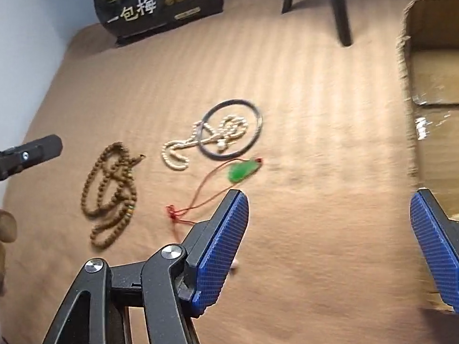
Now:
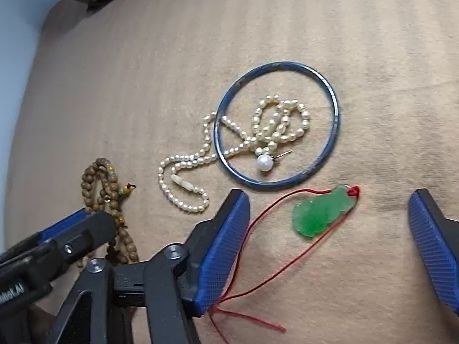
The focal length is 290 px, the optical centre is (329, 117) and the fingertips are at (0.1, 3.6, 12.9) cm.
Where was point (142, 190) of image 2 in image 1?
[149, 158]
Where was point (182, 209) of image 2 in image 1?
[173, 168]
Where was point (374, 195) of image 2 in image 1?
[268, 163]
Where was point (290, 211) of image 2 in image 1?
[228, 169]
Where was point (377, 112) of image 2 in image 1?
[278, 126]
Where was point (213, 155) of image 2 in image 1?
[196, 141]
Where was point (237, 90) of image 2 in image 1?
[214, 111]
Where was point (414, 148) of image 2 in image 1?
[291, 143]
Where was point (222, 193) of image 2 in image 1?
[197, 160]
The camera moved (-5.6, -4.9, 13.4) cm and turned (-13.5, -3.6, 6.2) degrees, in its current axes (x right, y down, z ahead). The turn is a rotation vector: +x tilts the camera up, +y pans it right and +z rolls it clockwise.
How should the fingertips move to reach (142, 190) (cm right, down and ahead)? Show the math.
Match in image 1: (149, 158)
Lens distortion: large, but it has little effect on this depth
Corrected for the turn = (149, 158) rotated by (13.5, 3.6, -6.2) degrees = (177, 107)
Parallax in y = 107 - 190 = -83 px
Pixels from centre = 107 - 117 = -10 px
Depth = (focal length * move down - pixels from centre * move ahead) / parallax = (290 * (-4.9) - (-10) * 13.4) / (-83) = (-1421 - (-134)) / (-83) = -1287 / (-83) = 15.5 cm
Right of the camera: about -12.0 cm
Down from the camera: about 4.7 cm
Offset = (right, down, depth) - fingertips = (-12.0, 4.7, 15.5) - (0.1, 3.6, 12.9) = (-12.1, 1.1, 2.6) cm
Between the fingers? no
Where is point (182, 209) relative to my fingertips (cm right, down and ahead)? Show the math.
Match in image 1: (173, 168)
Lens distortion: large, but it has little effect on this depth
Corrected for the turn = (173, 168) rotated by (13.5, 3.6, -6.2) degrees = (201, 114)
Parallax in y = 114 - 209 = -95 px
Pixels from centre = 114 - 117 = -3 px
Depth = (focal length * move down - pixels from centre * move ahead) / parallax = (290 * (-4.9) - (-3) * 13.4) / (-95) = (-1421 - (-40.2)) / (-95) = -1380.8 / (-95) = 14.5 cm
Right of the camera: about -8.4 cm
Down from the camera: about 5.2 cm
Offset = (right, down, depth) - fingertips = (-8.4, 5.2, 14.5) - (0.1, 3.6, 12.9) = (-8.5, 1.6, 1.6) cm
Between the fingers? no
